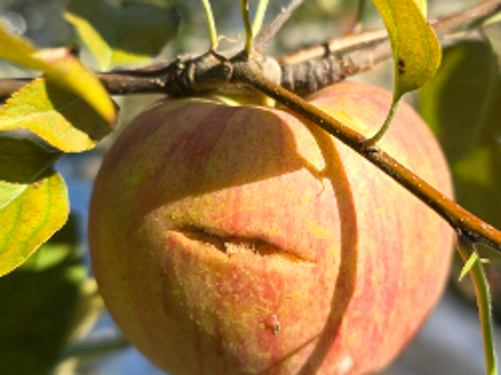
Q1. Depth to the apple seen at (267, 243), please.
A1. 9 in

